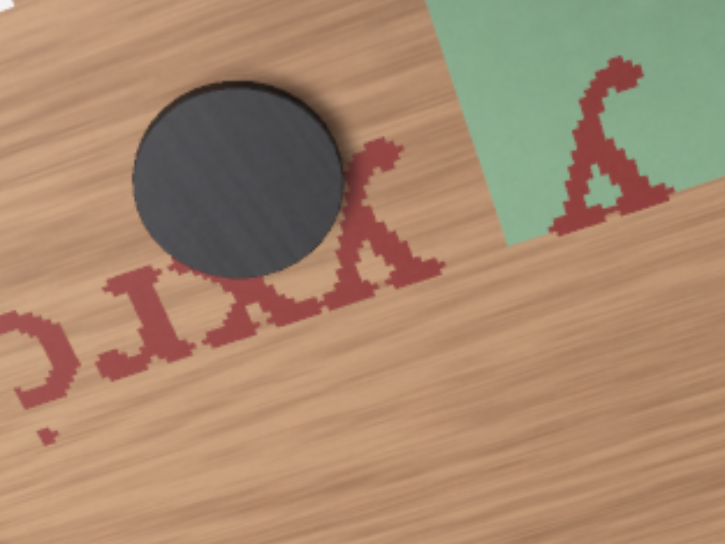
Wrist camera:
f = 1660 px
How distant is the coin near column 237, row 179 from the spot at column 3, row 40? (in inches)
1
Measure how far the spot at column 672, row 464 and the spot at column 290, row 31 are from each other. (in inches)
3
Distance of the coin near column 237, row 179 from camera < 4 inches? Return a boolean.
False
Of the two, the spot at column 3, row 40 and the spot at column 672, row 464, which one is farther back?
spot at column 672, row 464
